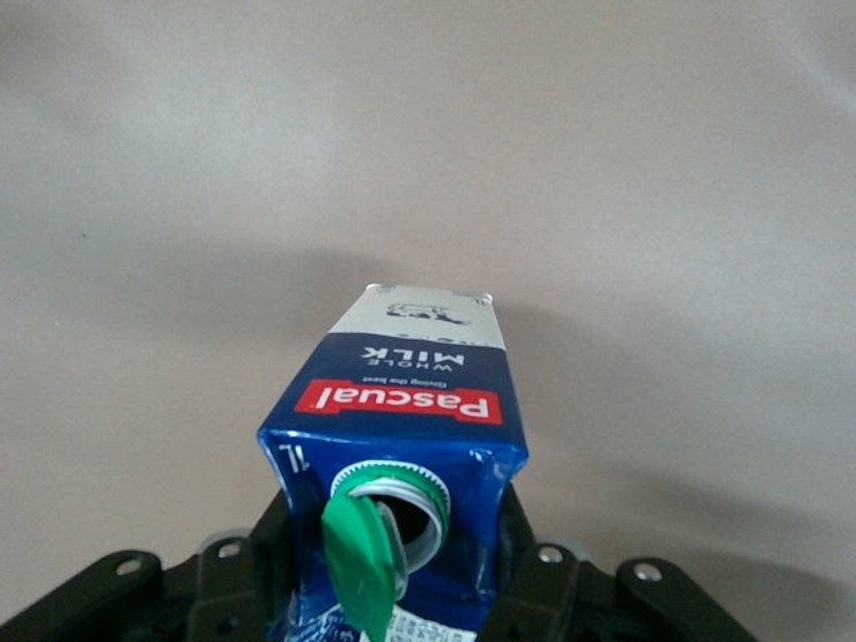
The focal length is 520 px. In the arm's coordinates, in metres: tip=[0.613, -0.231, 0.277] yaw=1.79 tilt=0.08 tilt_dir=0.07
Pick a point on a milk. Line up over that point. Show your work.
Milk: pixel (401, 388)
Going straight down, the gripper lands at: (399, 522)
Offset right in the image ≈ 0.003 m
Offset up in the image ≈ 0.046 m
Image right, in the arm's axes = (cos(yaw), sin(yaw)) = (cos(1.79), sin(1.79)) = (-0.217, 0.976)
Image up, in the arm's axes = (-sin(yaw), cos(yaw)) = (-0.976, -0.217)
Move = offset right × image right + offset up × image up = 0.003 × (-0.217, 0.976) + 0.046 × (-0.976, -0.217) = (-0.046, -0.007) m
Target = tip + move = (0.613, -0.231) + (-0.046, -0.007) = (0.567, -0.238) m
Distance to move = √((-0.046)² + (-0.007)²) = 0.047 m
Lined up before the move (within 0.02 m)? 0.047 ≥ 0.02, so no
